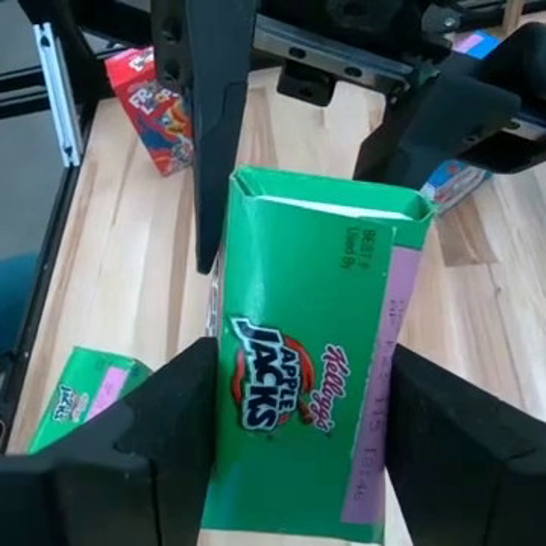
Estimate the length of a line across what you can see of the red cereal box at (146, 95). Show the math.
Real size ≈ 12.6 cm
Edge pixels: (123, 54), (187, 165)
Size in pixels = √((187 − 123)² + (165 − 54)²) = 128 px
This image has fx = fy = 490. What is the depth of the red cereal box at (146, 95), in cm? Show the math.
Distance from the camera = focal length × real size / size in pixels = 490 × 12.6 / 128 = 48.2 cm
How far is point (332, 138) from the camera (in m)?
0.505
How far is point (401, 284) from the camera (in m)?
0.083
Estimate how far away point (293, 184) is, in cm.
8.3
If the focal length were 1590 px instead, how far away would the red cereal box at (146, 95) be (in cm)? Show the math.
Distance from the camera = focal length × real size / size in pixels = 1590 × 12.6 / 128 = 156.5 cm
